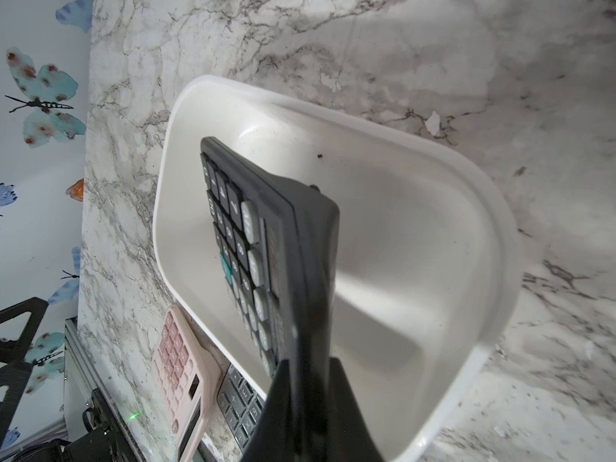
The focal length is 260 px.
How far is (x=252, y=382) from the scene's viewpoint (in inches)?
6.46

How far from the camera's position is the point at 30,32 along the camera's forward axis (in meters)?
0.407

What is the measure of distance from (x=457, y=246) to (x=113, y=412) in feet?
2.109

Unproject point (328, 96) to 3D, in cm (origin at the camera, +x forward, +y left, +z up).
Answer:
(19.4, -1.5, 9.4)

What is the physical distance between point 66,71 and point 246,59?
18.11 inches

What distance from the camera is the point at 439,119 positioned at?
0.513ft

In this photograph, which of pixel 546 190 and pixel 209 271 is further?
pixel 209 271

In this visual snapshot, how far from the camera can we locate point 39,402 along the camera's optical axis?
63.0cm

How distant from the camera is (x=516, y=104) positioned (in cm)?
13.7

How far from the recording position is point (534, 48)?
0.132 m

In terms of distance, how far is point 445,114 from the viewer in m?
0.154

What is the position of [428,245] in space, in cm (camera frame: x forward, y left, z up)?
(16.0, -7.3, -0.8)

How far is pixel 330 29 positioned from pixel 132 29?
31.7cm

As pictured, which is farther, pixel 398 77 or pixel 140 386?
pixel 140 386

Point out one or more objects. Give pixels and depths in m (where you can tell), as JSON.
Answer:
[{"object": "storage box", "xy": [410, 225], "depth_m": 0.165}, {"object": "calculator", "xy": [262, 248]}]

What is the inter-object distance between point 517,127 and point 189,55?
307mm

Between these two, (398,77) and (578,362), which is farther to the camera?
(398,77)

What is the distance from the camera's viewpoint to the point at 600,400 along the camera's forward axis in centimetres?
12.9
